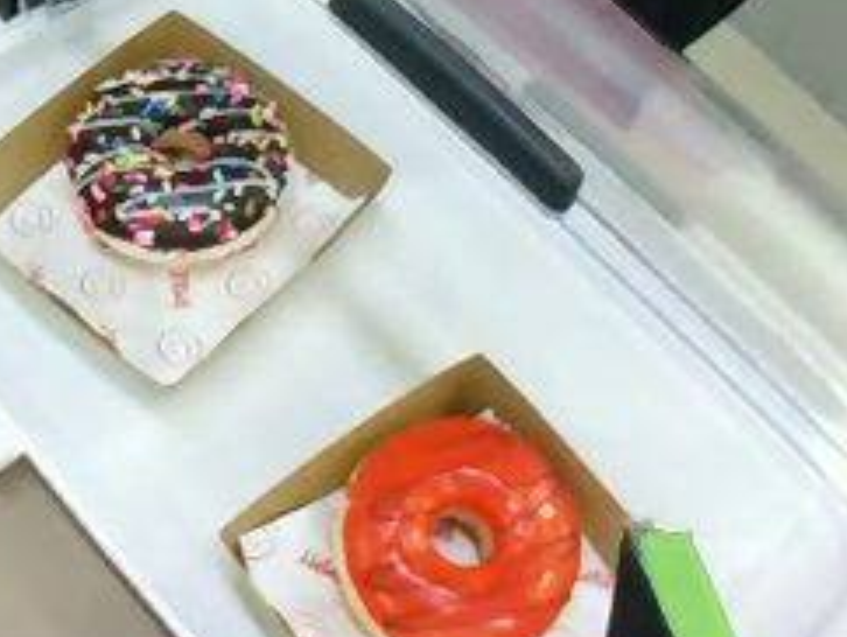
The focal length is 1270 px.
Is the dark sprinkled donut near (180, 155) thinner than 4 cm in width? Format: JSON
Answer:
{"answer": false}
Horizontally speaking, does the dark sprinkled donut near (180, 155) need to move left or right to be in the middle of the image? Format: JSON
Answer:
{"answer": "right"}
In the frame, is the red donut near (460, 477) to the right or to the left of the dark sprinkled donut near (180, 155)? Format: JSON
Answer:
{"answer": "right"}
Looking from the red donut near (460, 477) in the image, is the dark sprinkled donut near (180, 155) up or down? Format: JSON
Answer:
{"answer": "up"}
